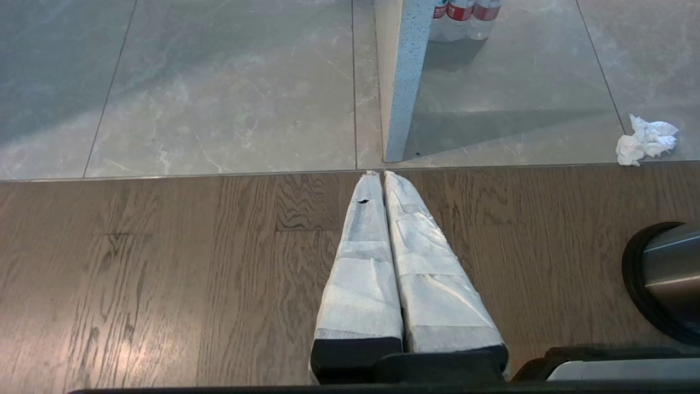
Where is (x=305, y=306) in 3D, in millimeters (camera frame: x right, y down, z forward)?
(-82, 194, 672)

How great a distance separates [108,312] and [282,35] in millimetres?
758

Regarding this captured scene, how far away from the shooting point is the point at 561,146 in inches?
31.01

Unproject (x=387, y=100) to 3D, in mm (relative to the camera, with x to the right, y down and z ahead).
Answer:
(70, -190, 655)

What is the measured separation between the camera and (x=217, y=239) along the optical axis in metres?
0.725

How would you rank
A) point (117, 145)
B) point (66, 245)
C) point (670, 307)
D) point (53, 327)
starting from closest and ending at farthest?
1. point (670, 307)
2. point (53, 327)
3. point (66, 245)
4. point (117, 145)

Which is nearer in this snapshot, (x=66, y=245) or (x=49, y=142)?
(x=66, y=245)

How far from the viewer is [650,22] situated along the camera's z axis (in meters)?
0.919

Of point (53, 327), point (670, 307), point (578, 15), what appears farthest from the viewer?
point (578, 15)

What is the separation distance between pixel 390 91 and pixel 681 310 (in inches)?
24.61

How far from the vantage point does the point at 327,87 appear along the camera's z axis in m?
0.866

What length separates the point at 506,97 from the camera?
2.762ft

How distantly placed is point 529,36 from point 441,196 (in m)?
0.525

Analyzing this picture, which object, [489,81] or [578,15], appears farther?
[578,15]

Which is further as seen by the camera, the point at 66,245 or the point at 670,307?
the point at 66,245

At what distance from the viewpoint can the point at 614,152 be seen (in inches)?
30.68

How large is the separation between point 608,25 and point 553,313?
77.8cm

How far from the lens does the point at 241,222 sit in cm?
73.8

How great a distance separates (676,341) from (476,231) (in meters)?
0.389

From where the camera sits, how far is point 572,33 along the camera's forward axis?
0.912 metres

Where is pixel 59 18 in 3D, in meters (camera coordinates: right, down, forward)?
(-0.800, -0.514, 0.983)

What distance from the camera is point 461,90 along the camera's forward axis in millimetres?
852

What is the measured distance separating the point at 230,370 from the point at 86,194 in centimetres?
49.9
